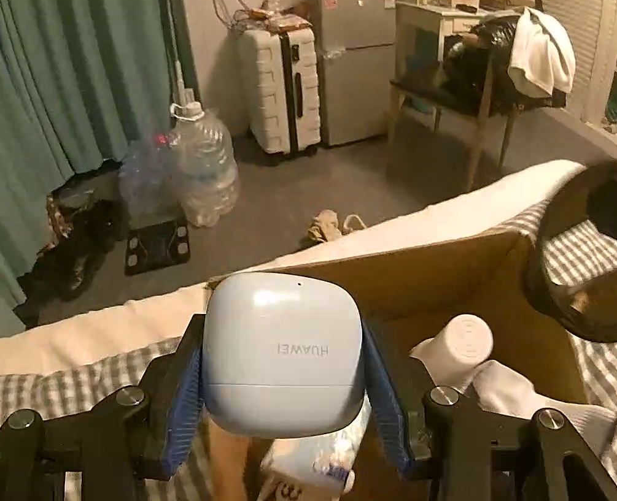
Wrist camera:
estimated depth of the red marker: not in this picture
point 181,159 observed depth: 4.1 feet
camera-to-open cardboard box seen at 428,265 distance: 0.8 feet
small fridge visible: yes
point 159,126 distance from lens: 5.6 feet
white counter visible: no
